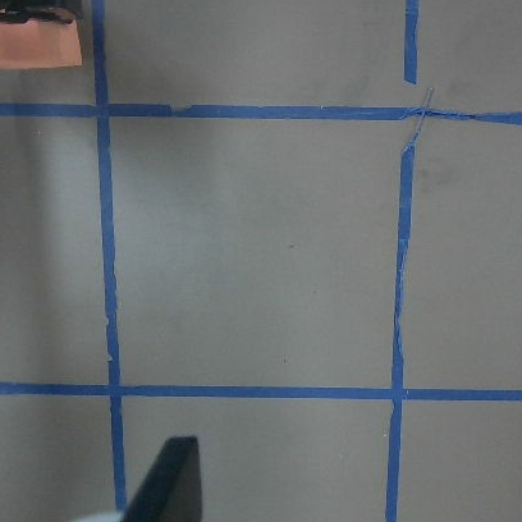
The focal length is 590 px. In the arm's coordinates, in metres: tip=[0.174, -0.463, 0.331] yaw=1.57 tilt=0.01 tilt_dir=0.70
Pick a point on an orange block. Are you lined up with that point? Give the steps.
Orange block: at (36, 45)
Spot straight below the gripper: (348, 258)
Gap right in the image ≈ -0.213 m
Gap up in the image ≈ 0.164 m
Image right, in the arm's axes = (cos(yaw), sin(yaw)) = (cos(1.57), sin(1.57)) = (0.001, 1.000)
Image up, in the arm's axes = (-sin(yaw), cos(yaw)) = (-1.000, 0.001)
Move = gap right × image right + gap up × image up = -0.213 × (0.001, 1.000) + 0.164 × (-1.000, 0.001) = (-0.164, -0.213) m
Target = tip + move = (0.174, -0.463) + (-0.164, -0.213) = (0.010, -0.676) m
Length of the move = √((-0.164)² + (-0.213)²) = 0.269 m
Lined up (within 0.02 m)? 0.269 ≥ 0.02, so no
